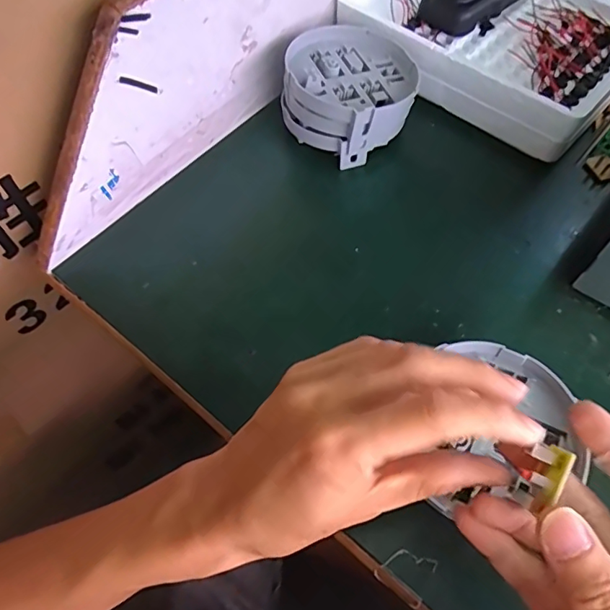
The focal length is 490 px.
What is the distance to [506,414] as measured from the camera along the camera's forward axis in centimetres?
18.4

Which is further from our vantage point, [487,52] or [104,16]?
[487,52]

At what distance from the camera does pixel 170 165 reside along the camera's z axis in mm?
390

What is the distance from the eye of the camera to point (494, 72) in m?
0.398

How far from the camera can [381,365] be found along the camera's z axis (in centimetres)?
19.8

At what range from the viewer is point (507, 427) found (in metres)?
0.184

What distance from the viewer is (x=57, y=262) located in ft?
1.163

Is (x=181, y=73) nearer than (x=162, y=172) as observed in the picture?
Yes

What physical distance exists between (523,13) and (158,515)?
490 millimetres

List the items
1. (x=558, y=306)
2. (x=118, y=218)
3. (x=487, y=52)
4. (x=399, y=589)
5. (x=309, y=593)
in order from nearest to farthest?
(x=399, y=589), (x=558, y=306), (x=118, y=218), (x=487, y=52), (x=309, y=593)

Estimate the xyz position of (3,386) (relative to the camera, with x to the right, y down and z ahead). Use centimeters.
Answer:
(-28.4, 7.7, 46.2)

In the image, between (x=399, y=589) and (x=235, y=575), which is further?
(x=235, y=575)

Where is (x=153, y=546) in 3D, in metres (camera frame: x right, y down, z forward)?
(-0.070, 0.112, 0.226)

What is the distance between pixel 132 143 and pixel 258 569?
0.410m

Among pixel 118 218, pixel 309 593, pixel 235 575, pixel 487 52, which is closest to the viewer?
pixel 118 218

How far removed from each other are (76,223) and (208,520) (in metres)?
0.232

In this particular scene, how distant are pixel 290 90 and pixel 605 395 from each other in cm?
31.3

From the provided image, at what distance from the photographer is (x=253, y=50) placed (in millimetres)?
392

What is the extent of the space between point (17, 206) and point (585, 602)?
1.319 ft

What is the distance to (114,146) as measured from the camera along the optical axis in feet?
1.102

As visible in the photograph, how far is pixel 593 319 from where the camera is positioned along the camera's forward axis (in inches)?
13.17

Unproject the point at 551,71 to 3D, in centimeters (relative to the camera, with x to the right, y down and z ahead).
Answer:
(19.9, -18.8, 39.4)

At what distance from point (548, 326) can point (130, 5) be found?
334 mm
